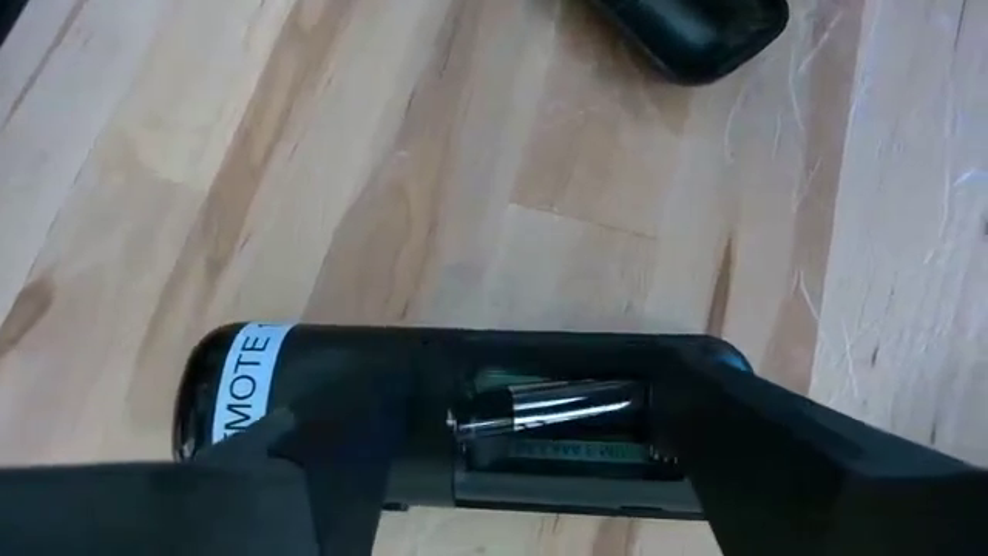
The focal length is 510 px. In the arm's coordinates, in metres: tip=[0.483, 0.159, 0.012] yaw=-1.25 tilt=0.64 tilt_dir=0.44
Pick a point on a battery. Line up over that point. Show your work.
Battery: pixel (544, 413)
Going straight down, the gripper lands at: (542, 364)
Gap right in the picture ≈ 0.000 m
Gap up in the picture ≈ -0.010 m
Picture right, in the arm's axes = (cos(yaw), sin(yaw)) = (cos(-1.25), sin(-1.25)) = (0.315, -0.949)
Picture up, in the arm's axes = (-sin(yaw), cos(yaw)) = (0.949, 0.315)
Move = gap right · picture right + gap up · picture up = 0.000 · (0.315, -0.949) + (-0.010) · (0.949, 0.315) = (-0.009, -0.003) m
New position = tip + move = (0.483, 0.159) + (-0.009, -0.003) = (0.474, 0.156) m
Distance to move = √((-0.009)² + (-0.003)²) = 0.009 m
Lined up to begin with (within 0.02 m)? 0.009 < 0.02, so yes
